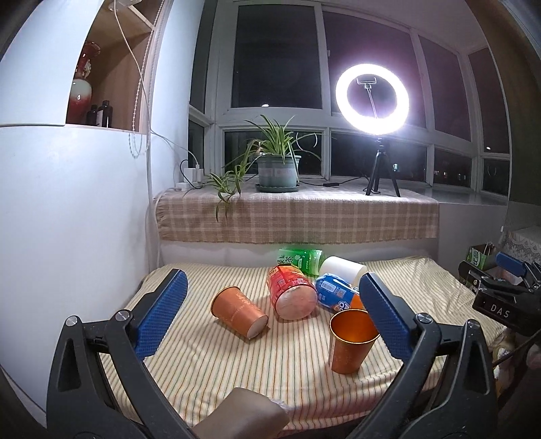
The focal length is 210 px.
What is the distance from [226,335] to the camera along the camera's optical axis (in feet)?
1.02

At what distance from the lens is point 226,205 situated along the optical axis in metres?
0.56

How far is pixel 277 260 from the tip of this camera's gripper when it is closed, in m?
0.42

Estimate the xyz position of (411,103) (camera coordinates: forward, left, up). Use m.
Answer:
(1.165, -1.075, 0.849)

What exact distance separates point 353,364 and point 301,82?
4.633 ft

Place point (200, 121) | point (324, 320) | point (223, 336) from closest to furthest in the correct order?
point (223, 336), point (324, 320), point (200, 121)

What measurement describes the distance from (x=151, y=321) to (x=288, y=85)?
1.40 m

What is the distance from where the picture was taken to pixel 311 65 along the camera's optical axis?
43.84 inches

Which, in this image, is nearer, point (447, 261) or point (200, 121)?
point (447, 261)

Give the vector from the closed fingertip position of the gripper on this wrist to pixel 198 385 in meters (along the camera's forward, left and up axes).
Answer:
(0.070, 0.099, -0.202)

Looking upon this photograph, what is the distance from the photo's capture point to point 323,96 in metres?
1.15

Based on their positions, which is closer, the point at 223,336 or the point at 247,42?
the point at 223,336

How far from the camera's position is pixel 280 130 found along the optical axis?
64.4cm

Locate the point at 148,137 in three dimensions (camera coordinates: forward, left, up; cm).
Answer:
(51.1, 36.2, 22.4)

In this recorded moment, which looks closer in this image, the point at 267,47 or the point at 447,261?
the point at 447,261

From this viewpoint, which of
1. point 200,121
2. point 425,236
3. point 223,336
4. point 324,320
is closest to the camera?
point 223,336

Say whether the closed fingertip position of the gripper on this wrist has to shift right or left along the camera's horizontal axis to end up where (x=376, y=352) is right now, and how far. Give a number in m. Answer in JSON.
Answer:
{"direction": "right", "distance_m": 0.171}

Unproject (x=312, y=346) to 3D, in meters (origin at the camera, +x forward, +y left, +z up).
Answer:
(0.285, -0.067, -0.218)

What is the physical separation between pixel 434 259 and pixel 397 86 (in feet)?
2.12

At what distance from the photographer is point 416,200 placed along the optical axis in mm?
553

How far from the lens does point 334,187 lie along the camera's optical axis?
30.69 inches

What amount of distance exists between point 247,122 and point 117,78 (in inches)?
33.14

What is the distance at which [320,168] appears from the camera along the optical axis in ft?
4.28

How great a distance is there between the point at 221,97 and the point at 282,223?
1019mm

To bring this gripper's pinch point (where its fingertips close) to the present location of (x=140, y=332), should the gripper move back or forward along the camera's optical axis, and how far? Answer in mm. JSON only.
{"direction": "back", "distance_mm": 70}

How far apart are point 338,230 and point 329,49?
130.9 centimetres

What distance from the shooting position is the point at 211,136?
118.8 cm
